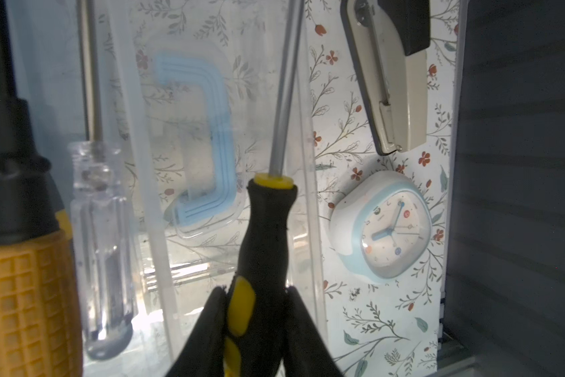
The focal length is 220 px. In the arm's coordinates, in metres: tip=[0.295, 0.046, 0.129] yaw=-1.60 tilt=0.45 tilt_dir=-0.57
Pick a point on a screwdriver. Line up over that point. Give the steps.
Screwdriver: at (254, 336)
Spot straight below the gripper: (253, 300)
Error right in the picture ~ -0.004 m
Error up in the picture ~ -0.003 m
Picture right, in the arm's axes = (cos(yaw), sin(yaw)) = (cos(-1.60), sin(-1.60)) = (-0.029, -1.000)
Picture up, in the arm's axes = (-sin(yaw), cos(yaw)) = (1.000, -0.029)
Move = error right * picture right + error up * picture up = -0.004 * (-0.029, -1.000) + (-0.003) * (1.000, -0.029) = (-0.003, 0.004) m
New position = tip + move = (0.295, 0.046) + (-0.003, 0.004) = (0.292, 0.050) m
Distance to move = sqrt((-0.003)**2 + 0.004**2) = 0.005 m
Already lined up (within 0.02 m)? 0.005 < 0.02, so yes
